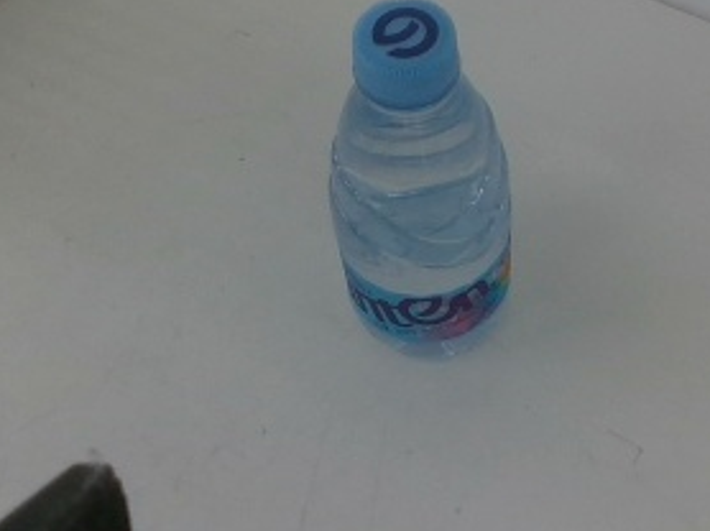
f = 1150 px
Q1. What's the minimum gripper opening that fits around the bottle?
A1. 0.059 m.

Q2. Quick one: depth of the bottle?
A2. 0.353 m.

